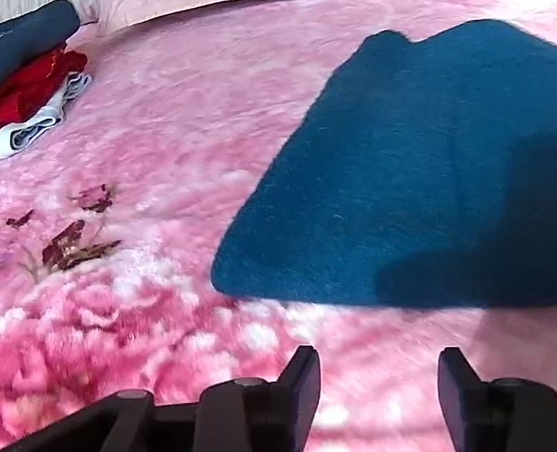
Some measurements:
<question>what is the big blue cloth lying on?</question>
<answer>it's lying on a pink flowery blanket.</answer>
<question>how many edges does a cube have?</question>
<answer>12 edges</answer>
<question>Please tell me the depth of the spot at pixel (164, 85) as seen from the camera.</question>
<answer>59.0 cm</answer>
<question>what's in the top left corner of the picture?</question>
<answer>a stack of folded cloths</answer>
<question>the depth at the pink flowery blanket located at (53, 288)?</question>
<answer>31.5 cm</answer>
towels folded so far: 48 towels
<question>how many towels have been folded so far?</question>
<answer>48 towels</answer>
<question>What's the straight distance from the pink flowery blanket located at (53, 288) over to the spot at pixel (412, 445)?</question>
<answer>23.3 cm</answer>
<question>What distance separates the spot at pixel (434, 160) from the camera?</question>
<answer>27.8 cm</answer>
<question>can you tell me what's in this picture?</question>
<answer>a blue piece of fabric is spread out on a pink floral blanket, with a stack of folded cloths in the corner and dark gripper fingers at the bottom.</answer>
